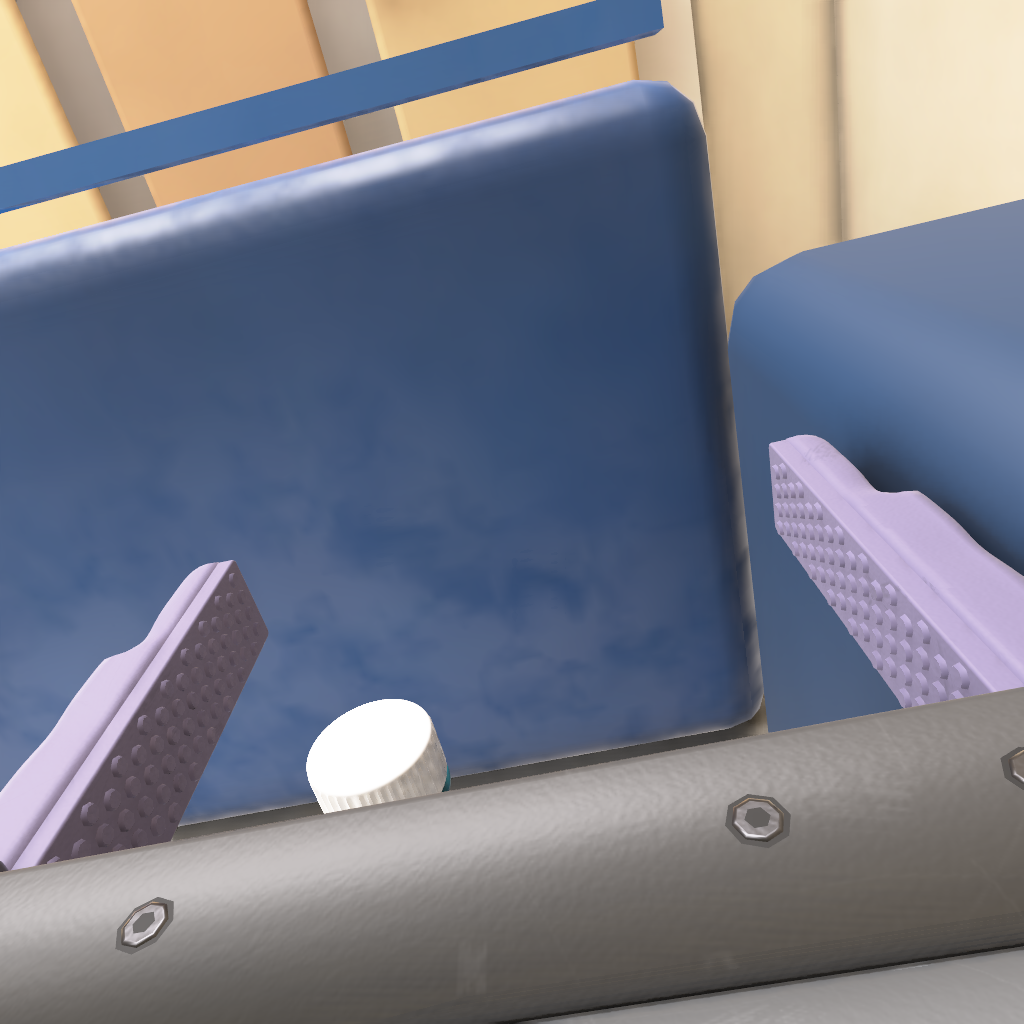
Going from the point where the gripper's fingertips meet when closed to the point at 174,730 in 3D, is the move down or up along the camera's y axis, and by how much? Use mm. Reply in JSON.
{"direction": "down", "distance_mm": 29}

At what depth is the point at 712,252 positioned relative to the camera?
0.29m

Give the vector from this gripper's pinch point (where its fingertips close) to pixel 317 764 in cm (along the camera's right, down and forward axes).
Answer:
(-4.8, 5.8, 3.4)

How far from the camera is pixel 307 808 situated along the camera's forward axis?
425 millimetres

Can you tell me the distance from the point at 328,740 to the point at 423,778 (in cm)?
2.9

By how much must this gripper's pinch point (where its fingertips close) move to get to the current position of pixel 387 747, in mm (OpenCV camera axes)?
(-30, 54, 34)

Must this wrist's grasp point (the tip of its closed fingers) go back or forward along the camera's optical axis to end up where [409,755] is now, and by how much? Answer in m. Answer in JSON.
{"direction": "forward", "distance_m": 0.029}

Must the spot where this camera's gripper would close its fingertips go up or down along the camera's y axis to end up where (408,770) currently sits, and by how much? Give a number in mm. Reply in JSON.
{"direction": "down", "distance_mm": 57}

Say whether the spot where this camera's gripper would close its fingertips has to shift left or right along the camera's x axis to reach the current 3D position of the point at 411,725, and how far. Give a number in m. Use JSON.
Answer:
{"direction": "left", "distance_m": 0.025}

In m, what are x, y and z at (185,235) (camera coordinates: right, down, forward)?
(-0.125, -0.106, 0.279)

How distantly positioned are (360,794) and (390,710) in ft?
0.09

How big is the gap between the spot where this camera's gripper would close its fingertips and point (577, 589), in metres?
0.20

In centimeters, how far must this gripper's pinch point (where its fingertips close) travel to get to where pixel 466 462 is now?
16.8

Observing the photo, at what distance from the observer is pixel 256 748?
1.275 feet

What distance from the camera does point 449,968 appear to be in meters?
0.05

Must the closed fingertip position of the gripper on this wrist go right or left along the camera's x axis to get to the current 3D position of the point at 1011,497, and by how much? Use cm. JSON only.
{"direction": "right", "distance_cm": 7.1}

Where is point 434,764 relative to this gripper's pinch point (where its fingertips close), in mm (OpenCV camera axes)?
(-18, 59, 36)

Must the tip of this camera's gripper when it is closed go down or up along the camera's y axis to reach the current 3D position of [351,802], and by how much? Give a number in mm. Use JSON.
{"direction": "down", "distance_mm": 64}

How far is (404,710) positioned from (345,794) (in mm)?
29

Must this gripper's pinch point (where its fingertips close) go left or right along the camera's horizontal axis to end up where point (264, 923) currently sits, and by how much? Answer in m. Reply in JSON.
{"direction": "left", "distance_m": 0.018}
